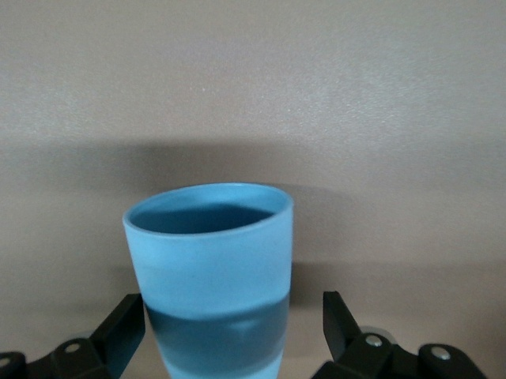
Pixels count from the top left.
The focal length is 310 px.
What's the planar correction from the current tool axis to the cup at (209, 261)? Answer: left: 0.6 centimeters, then up: 3.9 centimeters
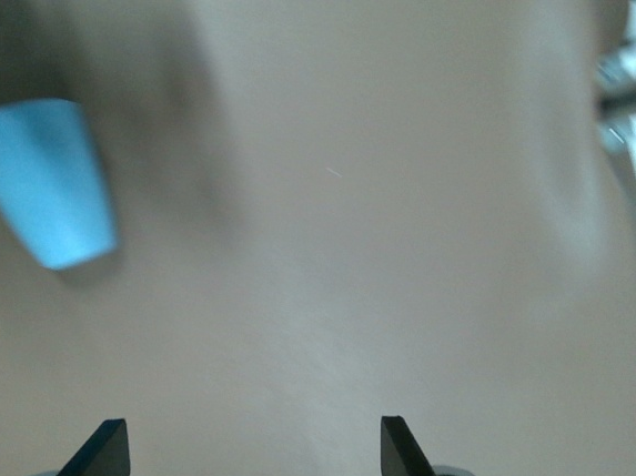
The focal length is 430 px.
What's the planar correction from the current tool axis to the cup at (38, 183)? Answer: left: 14.9 centimeters, then up: 10.1 centimeters
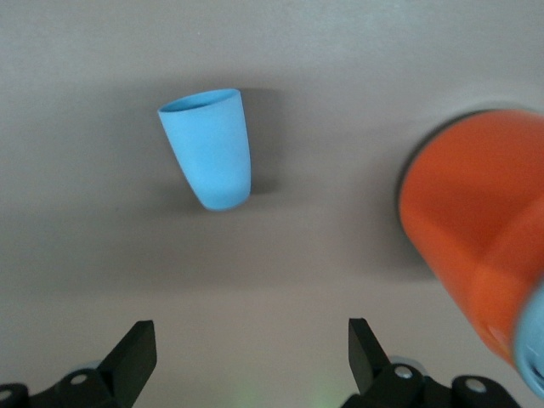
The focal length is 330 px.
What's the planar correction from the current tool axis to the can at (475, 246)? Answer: right: 15.3 centimeters, then up: 2.3 centimeters
